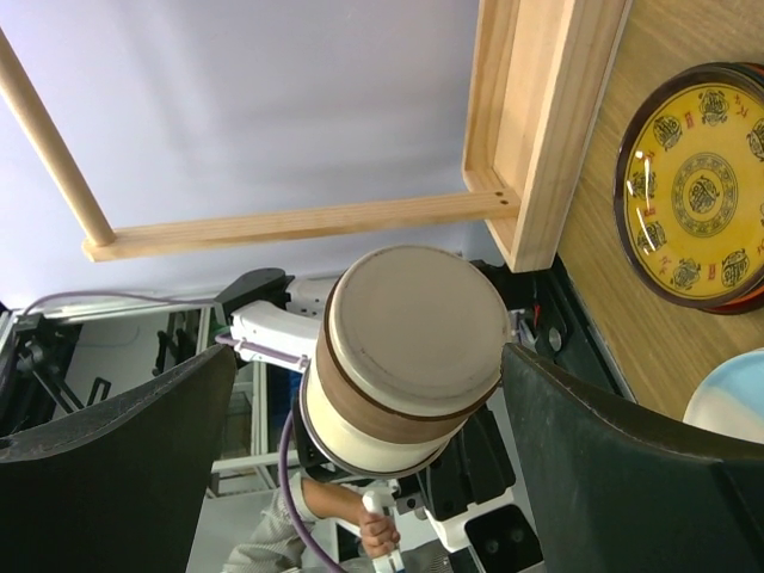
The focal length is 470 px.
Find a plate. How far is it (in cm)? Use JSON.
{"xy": [688, 190], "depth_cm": 31.8}
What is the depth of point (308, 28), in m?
0.614
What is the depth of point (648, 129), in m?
0.340
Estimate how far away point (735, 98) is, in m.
0.270
